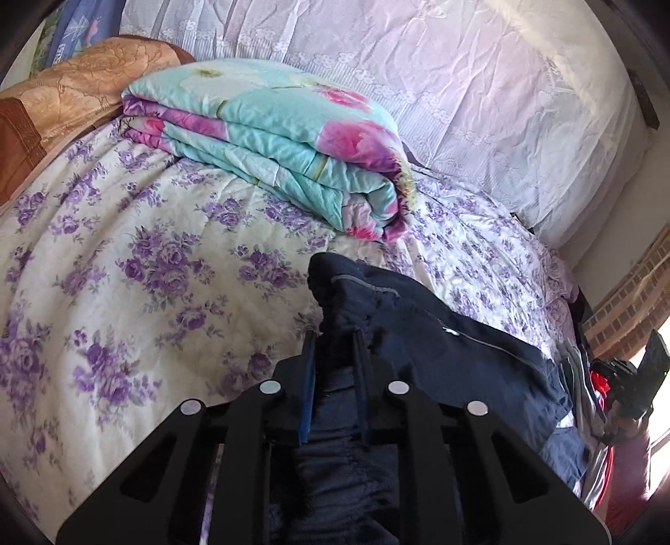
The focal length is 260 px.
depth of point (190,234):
19.5 cm
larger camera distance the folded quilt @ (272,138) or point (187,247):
the folded quilt @ (272,138)
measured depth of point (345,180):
28.4 cm
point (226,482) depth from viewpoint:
4.0 cm
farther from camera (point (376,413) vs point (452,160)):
point (452,160)
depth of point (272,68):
36.3 cm
